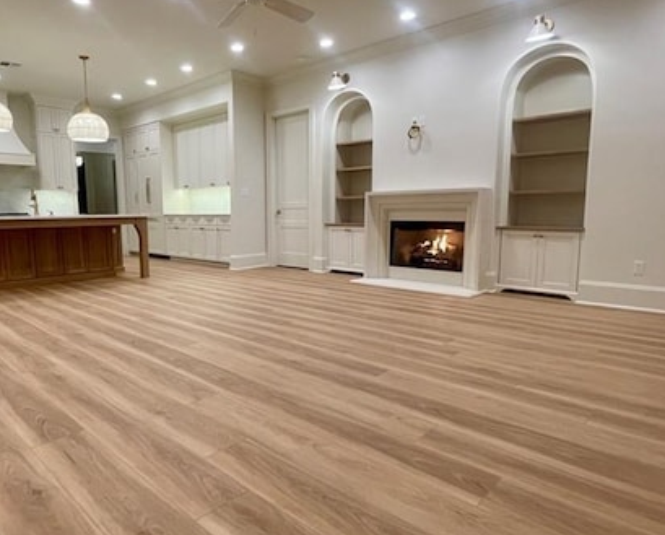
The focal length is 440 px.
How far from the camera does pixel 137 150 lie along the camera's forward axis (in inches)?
344

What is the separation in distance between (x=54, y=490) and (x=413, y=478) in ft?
3.99

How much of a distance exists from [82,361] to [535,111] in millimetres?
5102

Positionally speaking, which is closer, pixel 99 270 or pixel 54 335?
pixel 54 335

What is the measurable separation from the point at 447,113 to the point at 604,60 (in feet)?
4.95

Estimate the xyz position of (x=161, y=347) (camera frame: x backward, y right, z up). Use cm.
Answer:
(-289, -117, -54)

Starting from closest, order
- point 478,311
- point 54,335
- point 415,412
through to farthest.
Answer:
point 415,412
point 54,335
point 478,311

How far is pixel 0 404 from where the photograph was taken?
196 cm

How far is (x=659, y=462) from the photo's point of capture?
70.1 inches

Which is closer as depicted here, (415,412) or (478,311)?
(415,412)

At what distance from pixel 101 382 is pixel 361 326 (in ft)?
6.54

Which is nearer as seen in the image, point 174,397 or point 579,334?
point 174,397

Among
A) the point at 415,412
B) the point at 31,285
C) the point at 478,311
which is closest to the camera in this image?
the point at 415,412

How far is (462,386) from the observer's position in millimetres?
2415

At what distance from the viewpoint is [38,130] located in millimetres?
7426

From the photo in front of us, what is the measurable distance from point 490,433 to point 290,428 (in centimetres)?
83

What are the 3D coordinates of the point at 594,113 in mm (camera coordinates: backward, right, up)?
(-4586, 2460, 1480)

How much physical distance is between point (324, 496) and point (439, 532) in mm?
357

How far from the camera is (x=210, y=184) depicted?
7.90 m

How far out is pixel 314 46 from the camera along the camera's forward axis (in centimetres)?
577

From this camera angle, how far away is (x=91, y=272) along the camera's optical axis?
5.72 metres

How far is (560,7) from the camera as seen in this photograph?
4.67 meters

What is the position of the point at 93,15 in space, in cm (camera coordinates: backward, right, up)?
(-443, -254, 266)
